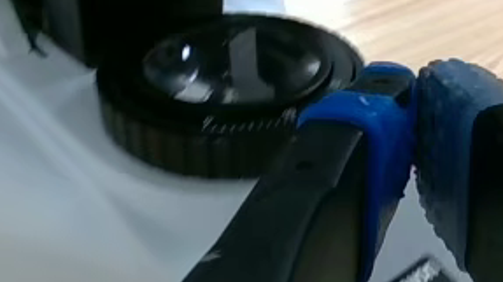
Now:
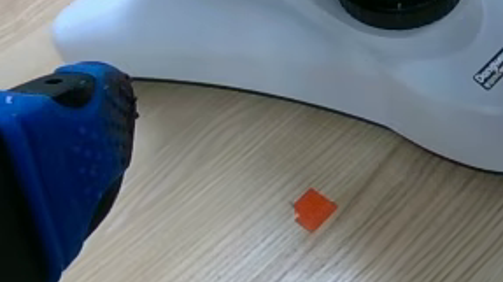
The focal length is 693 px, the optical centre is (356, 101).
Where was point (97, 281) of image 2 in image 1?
out of view
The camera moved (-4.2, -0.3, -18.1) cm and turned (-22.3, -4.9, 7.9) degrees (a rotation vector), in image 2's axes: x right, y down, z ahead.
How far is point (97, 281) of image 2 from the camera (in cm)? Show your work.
In image 1: out of view, so can't triangulate
Depth ≈ 34.7 cm
